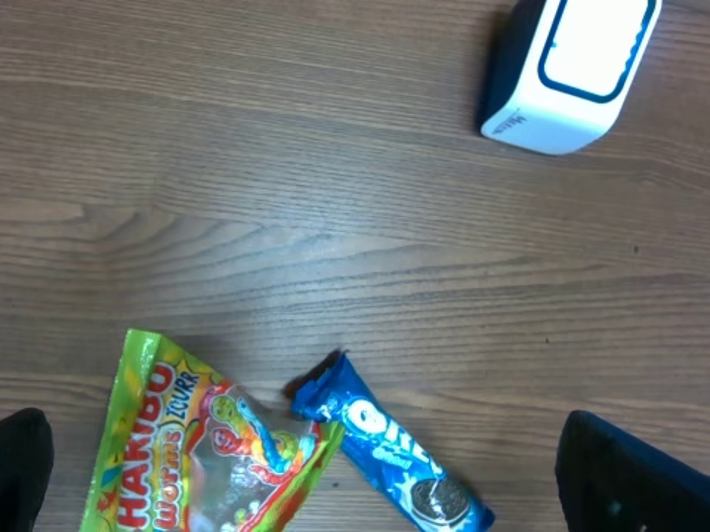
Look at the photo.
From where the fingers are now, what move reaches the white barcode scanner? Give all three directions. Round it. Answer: In the tool frame, the white barcode scanner is offset from the fingertips by 20 centimeters to the right, 7 centimeters up and 31 centimeters forward.
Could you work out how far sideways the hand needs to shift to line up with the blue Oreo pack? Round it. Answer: The lateral offset of the blue Oreo pack from the gripper fingertips is 8 centimeters to the right.
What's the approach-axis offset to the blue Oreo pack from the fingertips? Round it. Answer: Moving straight along its axis, the tool tip reaches the level of the blue Oreo pack after 18 centimeters.
